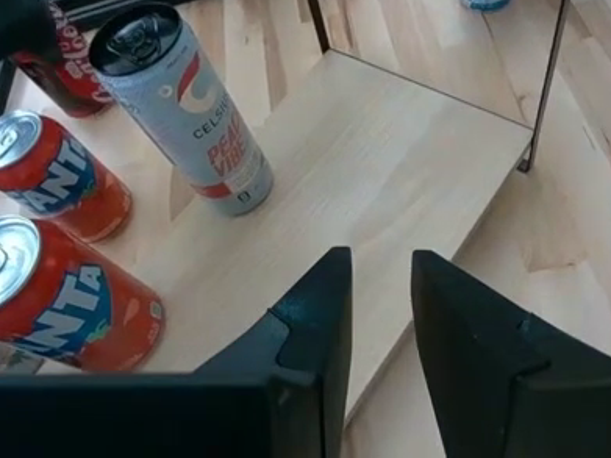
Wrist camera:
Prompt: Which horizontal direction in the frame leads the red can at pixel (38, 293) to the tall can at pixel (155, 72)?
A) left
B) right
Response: B) right

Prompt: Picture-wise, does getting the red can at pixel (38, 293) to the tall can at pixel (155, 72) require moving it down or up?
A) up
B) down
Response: A) up

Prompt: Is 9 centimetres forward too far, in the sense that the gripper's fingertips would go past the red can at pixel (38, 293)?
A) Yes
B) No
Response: B) No

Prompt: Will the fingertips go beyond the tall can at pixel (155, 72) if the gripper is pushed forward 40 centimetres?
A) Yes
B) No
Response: A) Yes

